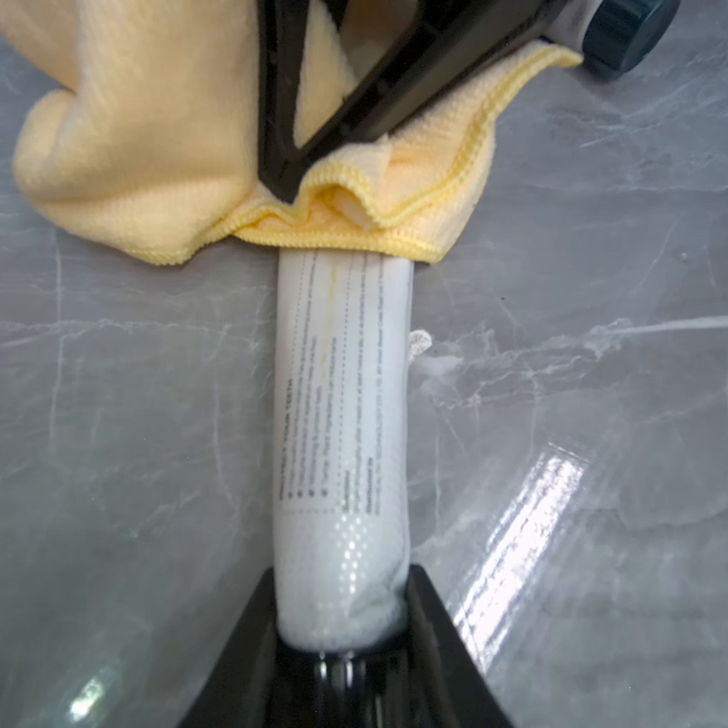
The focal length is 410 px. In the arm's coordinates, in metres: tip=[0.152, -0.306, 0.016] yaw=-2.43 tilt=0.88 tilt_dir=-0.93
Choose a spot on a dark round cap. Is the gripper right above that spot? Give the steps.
Dark round cap: at (626, 31)
Going straight down, the gripper lands at: (345, 588)
Error right in the image ≈ 0.107 m
Error up in the image ≈ 0.176 m
Image right, in the arm's axes = (cos(yaw), sin(yaw)) = (cos(-2.43), sin(-2.43)) = (-0.757, -0.653)
Image up, in the arm's axes = (-sin(yaw), cos(yaw)) = (0.653, -0.757)
Move = error right · image right + error up · image up = 0.107 · (-0.757, -0.653) + 0.176 · (0.653, -0.757) = (0.034, -0.203) m
Goal = tip + move = (0.152, -0.306) + (0.034, -0.203) = (0.186, -0.509) m
Distance to move = √(0.034² + (-0.203)²) = 0.206 m
Lined up (within 0.02 m)? 0.206 ≥ 0.02, so no
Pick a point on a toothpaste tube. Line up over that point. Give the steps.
Toothpaste tube: at (343, 391)
Going straight down, the gripper lands at: (345, 588)
Error right in the image ≈ -0.002 m
Error up in the image ≈ 0.039 m
Image right, in the arm's axes = (cos(yaw), sin(yaw)) = (cos(-2.43), sin(-2.43)) = (-0.757, -0.653)
Image up, in the arm's axes = (-sin(yaw), cos(yaw)) = (0.653, -0.757)
Move = error right · image right + error up · image up = -0.002 · (-0.757, -0.653) + 0.039 · (0.653, -0.757) = (0.027, -0.028) m
Goal = tip + move = (0.152, -0.306) + (0.027, -0.028) = (0.179, -0.334) m
Distance to move = √(0.027² + (-0.028)²) = 0.039 m
Already lined up (within 0.02 m)? 0.039 ≥ 0.02, so no
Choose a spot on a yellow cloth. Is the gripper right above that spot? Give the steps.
Yellow cloth: at (128, 158)
Going straight down, the gripper lands at: (345, 588)
Error right in the image ≈ -0.054 m
Error up in the image ≈ 0.087 m
Image right, in the arm's axes = (cos(yaw), sin(yaw)) = (cos(-2.43), sin(-2.43)) = (-0.757, -0.653)
Image up, in the arm's axes = (-sin(yaw), cos(yaw)) = (0.653, -0.757)
Move = error right · image right + error up · image up = -0.054 · (-0.757, -0.653) + 0.087 · (0.653, -0.757) = (0.098, -0.031) m
Goal = tip + move = (0.152, -0.306) + (0.098, -0.031) = (0.250, -0.337) m
Distance to move = √(0.098² + (-0.031)²) = 0.103 m
Lined up (within 0.02 m)? 0.103 ≥ 0.02, so no
